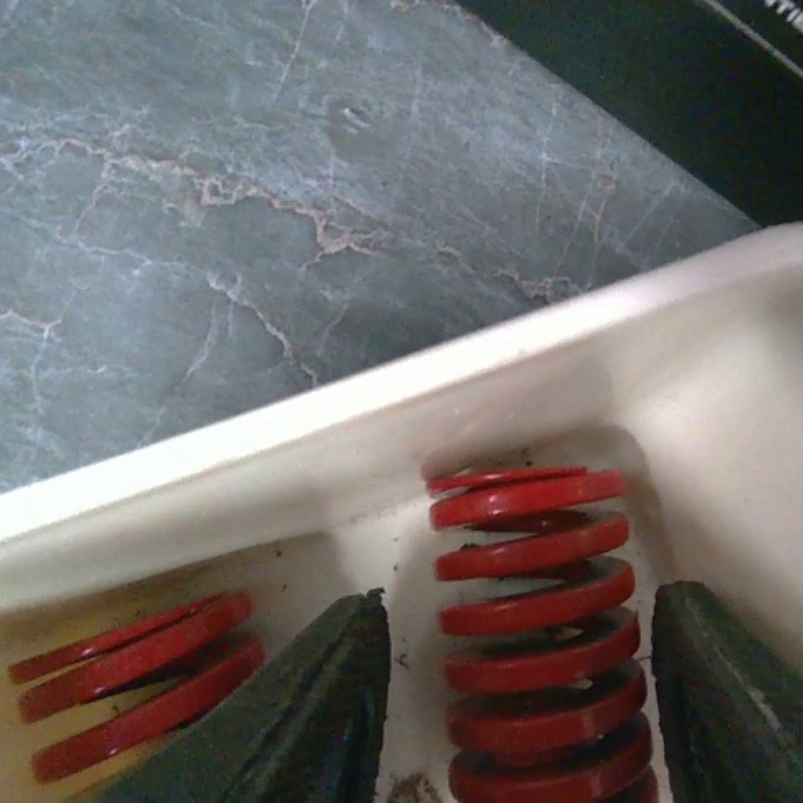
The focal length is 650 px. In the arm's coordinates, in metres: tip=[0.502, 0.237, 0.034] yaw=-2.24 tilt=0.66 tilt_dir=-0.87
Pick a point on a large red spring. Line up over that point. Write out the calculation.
Large red spring: pixel (537, 619)
Spot straight below the gripper: (504, 622)
Offset right in the image ≈ 0.003 m
Offset up in the image ≈ 0.002 m
Image right, in the arm's axes = (cos(yaw), sin(yaw)) = (cos(-2.24), sin(-2.24)) = (-0.620, -0.784)
Image up, in the arm's axes = (-sin(yaw), cos(yaw)) = (0.784, -0.620)
Move = offset right × image right + offset up × image up = 0.003 × (-0.620, -0.784) + 0.002 × (0.784, -0.620) = (0.000, -0.004) m
Goal = tip + move = (0.502, 0.237) + (0.000, -0.004) = (0.502, 0.233) m
Length of the move = √(0.000² + (-0.004)²) = 0.004 m
Lined up to begin with (within 0.02 m)? 0.004 < 0.02, so yes
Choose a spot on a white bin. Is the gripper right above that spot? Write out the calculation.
White bin: pixel (772, 402)
Spot straight below the gripper: (504, 622)
Offset right in the image ≈ 0.024 m
Offset up in the image ≈ 0.028 m
Image right, in the arm's axes = (cos(yaw), sin(yaw)) = (cos(-2.24), sin(-2.24)) = (-0.620, -0.784)
Image up, in the arm's axes = (-sin(yaw), cos(yaw)) = (0.784, -0.620)
Move = offset right × image right + offset up × image up = 0.024 × (-0.620, -0.784) + 0.028 × (0.784, -0.620) = (0.007, -0.036) m
Goal = tip + move = (0.502, 0.237) + (0.007, -0.036) = (0.509, 0.201) m
Length of the move = √(0.007² + (-0.036)²) = 0.037 m
Lined up (within 0.02 m)? 0.037 ≥ 0.02, so no
